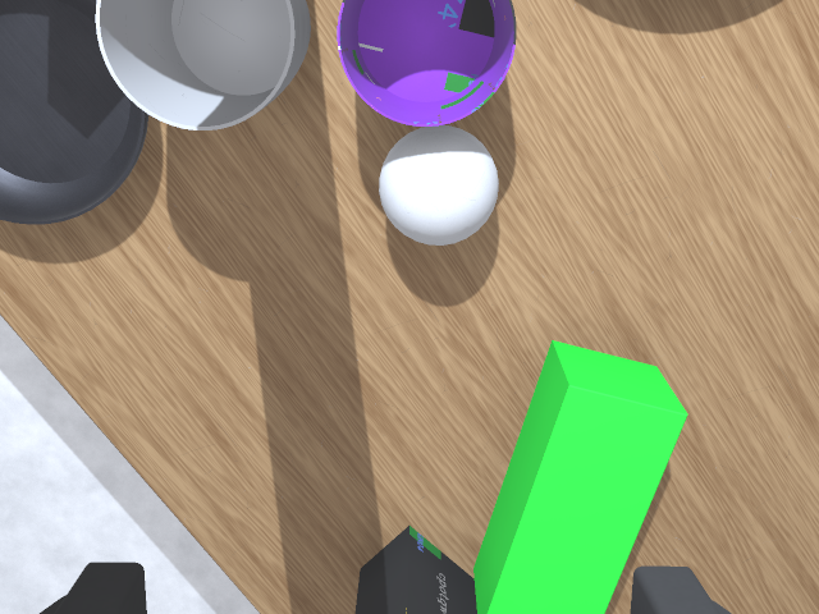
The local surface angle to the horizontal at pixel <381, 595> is 90 degrees.
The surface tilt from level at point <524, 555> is 0 degrees.
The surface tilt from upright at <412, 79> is 90 degrees.
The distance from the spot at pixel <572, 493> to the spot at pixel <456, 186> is 194 millimeters.
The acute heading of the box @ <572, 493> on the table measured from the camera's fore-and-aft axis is 12 degrees.
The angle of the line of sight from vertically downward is 19 degrees.
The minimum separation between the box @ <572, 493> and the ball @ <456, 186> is 95 millimeters.
